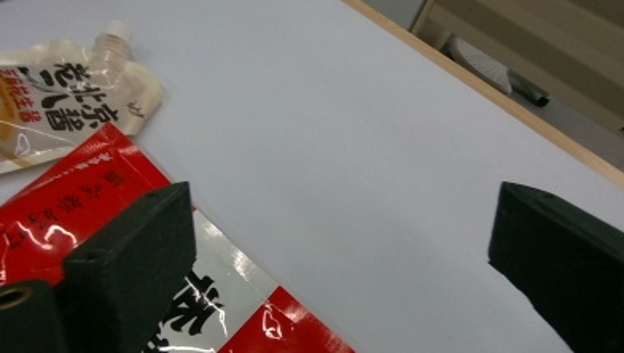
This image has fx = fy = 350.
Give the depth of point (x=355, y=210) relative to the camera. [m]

About 0.218 m.

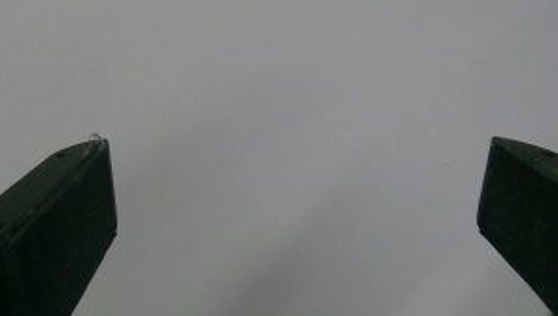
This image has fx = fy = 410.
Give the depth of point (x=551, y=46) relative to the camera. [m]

About 0.219 m.

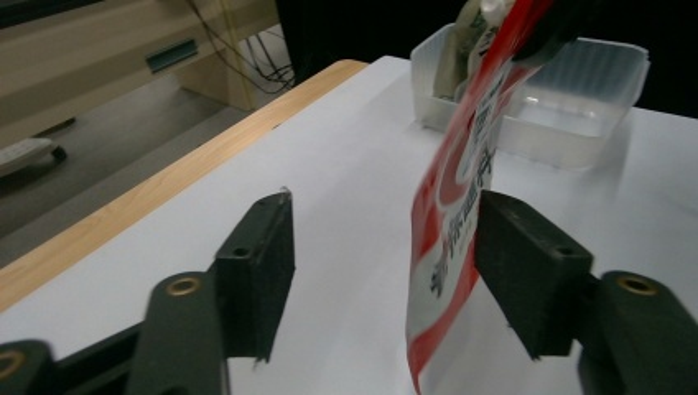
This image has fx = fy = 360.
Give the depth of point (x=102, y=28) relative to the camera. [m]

About 1.152 m.

